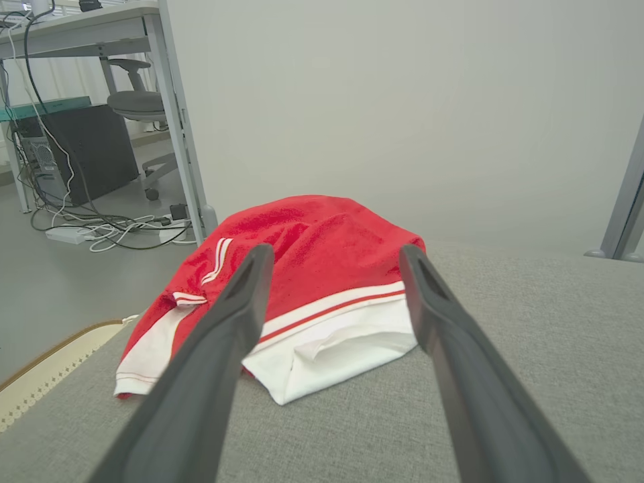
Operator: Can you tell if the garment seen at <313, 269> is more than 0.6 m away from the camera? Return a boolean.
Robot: False
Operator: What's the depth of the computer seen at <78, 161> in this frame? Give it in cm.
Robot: 172.2 cm
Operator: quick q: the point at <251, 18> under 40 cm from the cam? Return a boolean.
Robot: False
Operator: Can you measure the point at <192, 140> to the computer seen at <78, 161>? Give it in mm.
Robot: 1235 mm
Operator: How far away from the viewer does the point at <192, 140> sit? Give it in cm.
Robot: 88.9 cm
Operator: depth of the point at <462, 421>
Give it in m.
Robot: 0.061 m
